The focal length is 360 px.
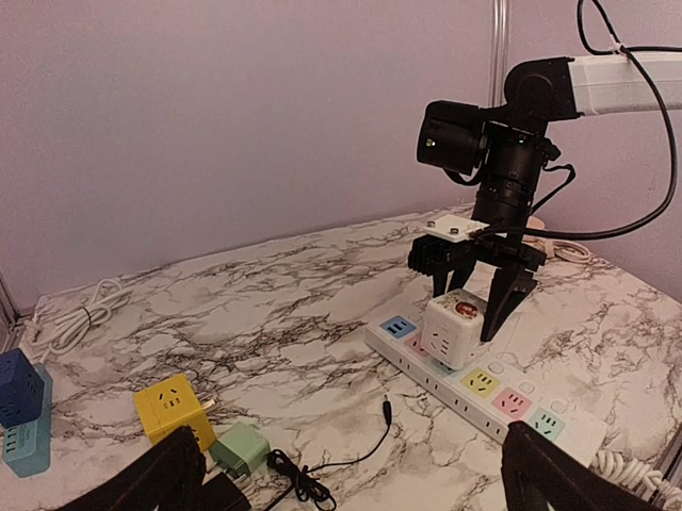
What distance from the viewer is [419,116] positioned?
773 millimetres

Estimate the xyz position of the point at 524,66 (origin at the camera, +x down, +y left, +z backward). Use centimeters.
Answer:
(-17.6, -15.9, -26.4)

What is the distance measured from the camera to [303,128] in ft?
2.182

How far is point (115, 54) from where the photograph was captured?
44.9 cm

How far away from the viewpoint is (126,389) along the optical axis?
14.32 inches

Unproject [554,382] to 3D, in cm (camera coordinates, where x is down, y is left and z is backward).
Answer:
(14.5, -24.9, -36.9)

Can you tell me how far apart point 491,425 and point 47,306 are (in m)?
0.728

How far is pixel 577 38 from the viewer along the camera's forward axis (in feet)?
1.940

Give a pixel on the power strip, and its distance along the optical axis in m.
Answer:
[501, 399], 0.321 m

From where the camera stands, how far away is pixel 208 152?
60.0 cm

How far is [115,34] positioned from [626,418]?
0.915 meters

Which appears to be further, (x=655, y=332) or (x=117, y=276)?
(x=117, y=276)

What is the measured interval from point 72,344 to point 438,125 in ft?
1.854

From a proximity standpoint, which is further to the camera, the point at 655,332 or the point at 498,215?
the point at 655,332

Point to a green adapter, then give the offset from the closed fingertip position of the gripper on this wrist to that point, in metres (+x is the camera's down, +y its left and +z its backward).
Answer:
(243, 448), offset (0.113, 0.094, -0.190)

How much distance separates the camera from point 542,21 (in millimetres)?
649

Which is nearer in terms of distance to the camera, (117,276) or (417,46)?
(117,276)

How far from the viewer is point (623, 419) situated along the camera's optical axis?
0.302m

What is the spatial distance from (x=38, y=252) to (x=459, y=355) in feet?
2.348
